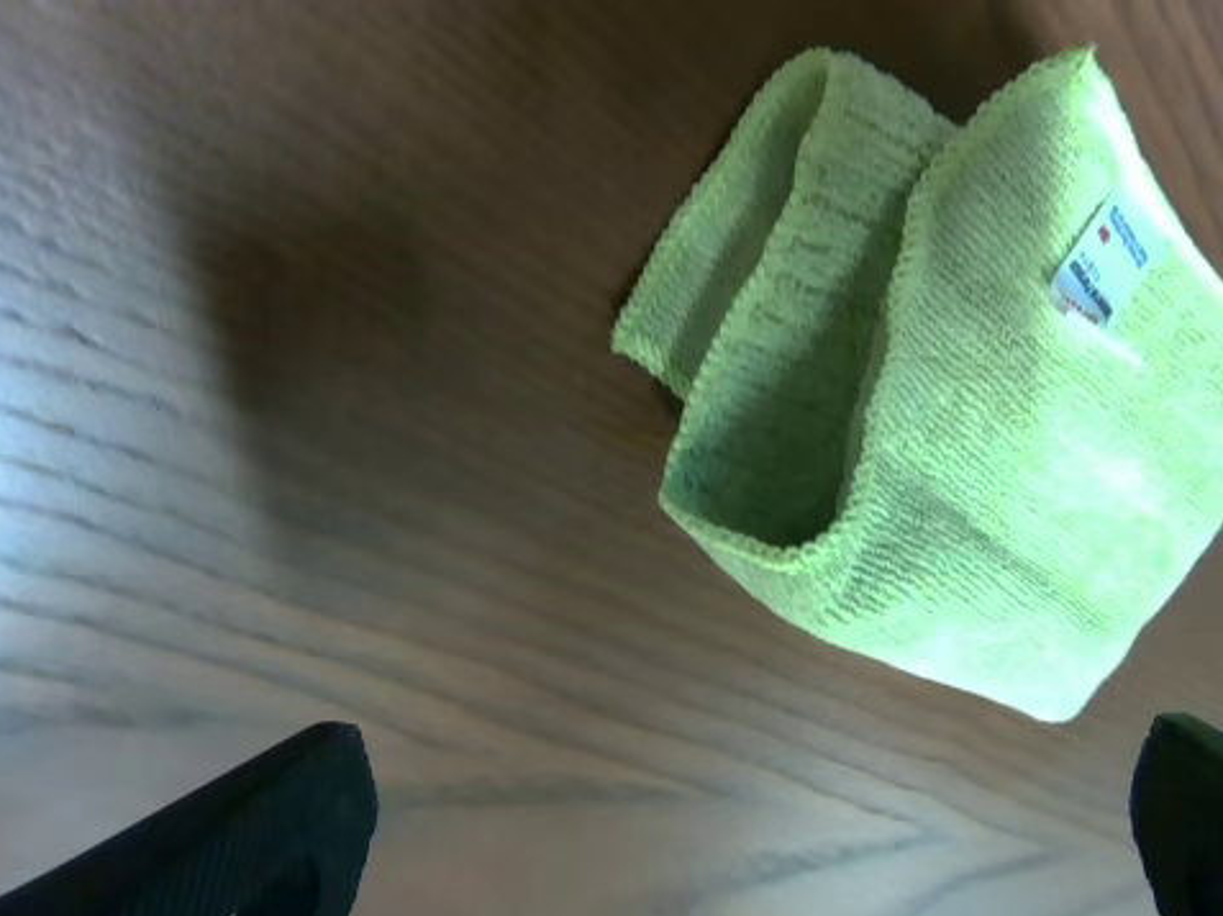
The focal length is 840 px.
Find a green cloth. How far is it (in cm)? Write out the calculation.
Position in the image: (962, 463)
Edge pixels: (779, 614), (1121, 118)
Span in the image = sqrt((1121 - 779)^2 + (614 - 118)^2) = 602 px
Real span ≈ 11.5 cm
Distance from the camera = focal length * real span / span in the image = 840 * 11.5 / 602 = 16.0 cm
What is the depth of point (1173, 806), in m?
0.088
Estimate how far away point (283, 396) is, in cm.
13.7
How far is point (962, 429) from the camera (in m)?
0.164
